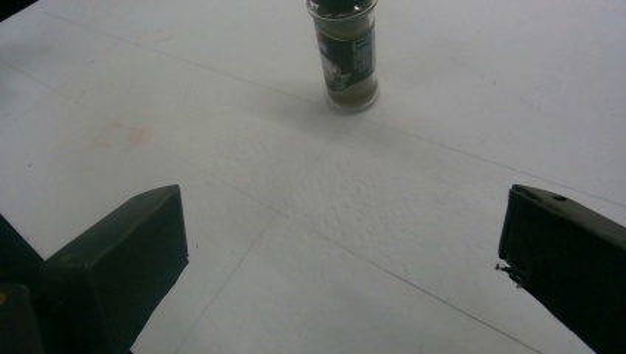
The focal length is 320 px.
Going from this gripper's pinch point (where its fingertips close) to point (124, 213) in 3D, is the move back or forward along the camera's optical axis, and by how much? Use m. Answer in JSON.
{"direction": "back", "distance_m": 0.038}

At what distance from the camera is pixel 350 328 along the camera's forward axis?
160mm

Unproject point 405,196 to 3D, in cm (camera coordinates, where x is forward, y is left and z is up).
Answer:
(19.5, -5.6, -1.2)

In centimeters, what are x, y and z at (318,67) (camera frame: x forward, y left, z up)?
(27.9, -0.5, 9.5)

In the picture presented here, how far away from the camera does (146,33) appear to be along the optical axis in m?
0.368

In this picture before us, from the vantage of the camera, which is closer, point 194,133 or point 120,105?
point 194,133

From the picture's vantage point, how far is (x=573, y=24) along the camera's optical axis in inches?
9.83

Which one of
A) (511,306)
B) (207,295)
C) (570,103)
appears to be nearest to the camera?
(511,306)

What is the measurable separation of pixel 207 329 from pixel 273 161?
11.3 centimetres

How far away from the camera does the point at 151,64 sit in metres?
0.330

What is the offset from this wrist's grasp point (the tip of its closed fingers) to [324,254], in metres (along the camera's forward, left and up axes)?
(0.072, 0.002, -0.038)

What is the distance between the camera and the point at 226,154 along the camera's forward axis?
242mm

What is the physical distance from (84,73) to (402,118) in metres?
0.339

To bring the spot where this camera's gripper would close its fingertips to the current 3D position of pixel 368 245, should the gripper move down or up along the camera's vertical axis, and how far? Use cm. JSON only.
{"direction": "down", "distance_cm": 3.3}

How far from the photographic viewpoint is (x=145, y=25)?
37.9cm

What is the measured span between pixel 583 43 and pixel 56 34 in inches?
22.06

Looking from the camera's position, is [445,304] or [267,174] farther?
[267,174]

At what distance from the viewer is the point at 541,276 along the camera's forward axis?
0.080m

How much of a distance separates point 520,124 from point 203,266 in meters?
0.221

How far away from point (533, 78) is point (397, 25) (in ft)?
0.402

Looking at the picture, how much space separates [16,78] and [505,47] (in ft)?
1.635

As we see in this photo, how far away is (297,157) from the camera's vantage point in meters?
0.228

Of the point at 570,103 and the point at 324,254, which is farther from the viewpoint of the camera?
the point at 570,103

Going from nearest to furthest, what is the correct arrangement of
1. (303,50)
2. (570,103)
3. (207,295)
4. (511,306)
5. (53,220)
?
1. (511,306)
2. (207,295)
3. (570,103)
4. (53,220)
5. (303,50)

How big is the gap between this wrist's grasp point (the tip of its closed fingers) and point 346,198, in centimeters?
9.1

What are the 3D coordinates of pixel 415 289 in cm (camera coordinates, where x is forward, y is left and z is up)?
(16.5, -5.3, -5.8)

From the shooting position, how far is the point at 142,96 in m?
0.302
